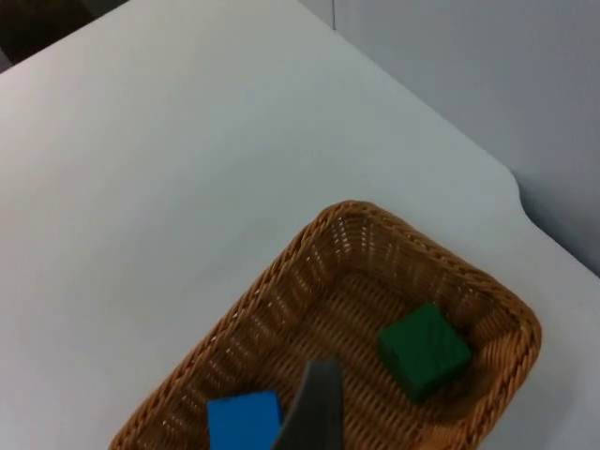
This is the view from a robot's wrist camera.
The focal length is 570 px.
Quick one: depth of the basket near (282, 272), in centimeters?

45.0 centimeters

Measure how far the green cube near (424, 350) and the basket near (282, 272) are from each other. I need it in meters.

0.122 meters

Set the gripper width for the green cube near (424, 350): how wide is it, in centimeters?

6.1 centimeters

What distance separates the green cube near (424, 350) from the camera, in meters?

0.412 meters

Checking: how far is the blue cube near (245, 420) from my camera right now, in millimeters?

399 millimeters

